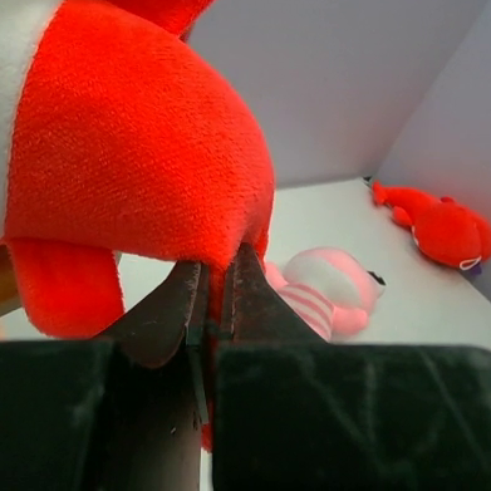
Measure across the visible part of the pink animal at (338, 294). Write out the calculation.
Physical span ≈ 11.5 cm
Opposite edges: (297, 253), (367, 324)
Span in pixels = sqrt((367 - 297)^2 + (324 - 253)^2) = 100 px
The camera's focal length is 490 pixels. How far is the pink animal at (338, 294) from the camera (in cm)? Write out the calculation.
Depth = focal length * physical span / span in pixels = 490 * 11.5 / 100 = 56.4 cm
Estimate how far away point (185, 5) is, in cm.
14.4
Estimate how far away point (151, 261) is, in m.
0.569
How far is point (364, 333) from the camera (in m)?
0.605
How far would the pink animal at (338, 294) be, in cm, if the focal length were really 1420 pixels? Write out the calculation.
Depth = focal length * physical span / span in pixels = 1420 * 11.5 / 100 = 163.3 cm
